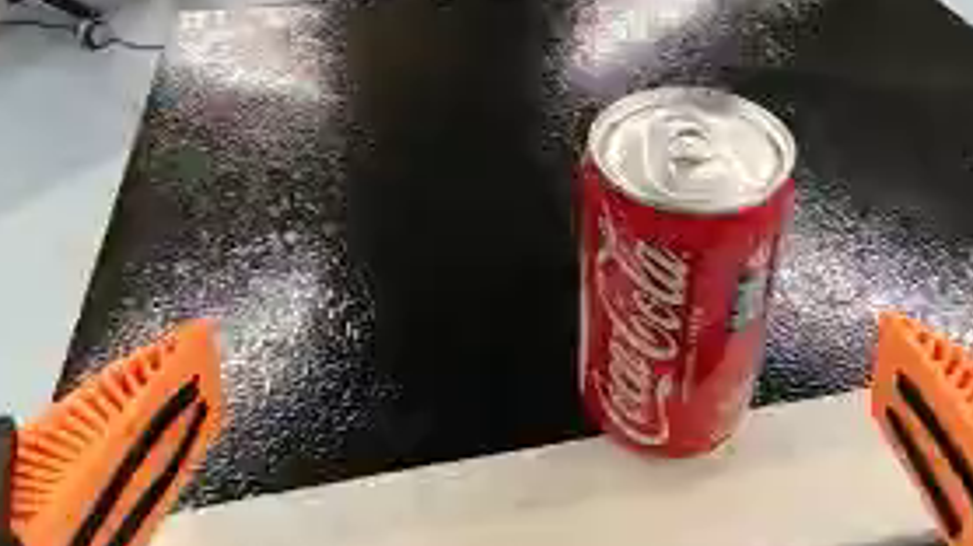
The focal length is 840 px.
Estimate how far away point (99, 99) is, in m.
1.88
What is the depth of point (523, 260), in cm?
33.0
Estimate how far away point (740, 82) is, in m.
0.44
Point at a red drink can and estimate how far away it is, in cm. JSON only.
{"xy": [684, 281], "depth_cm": 21.3}
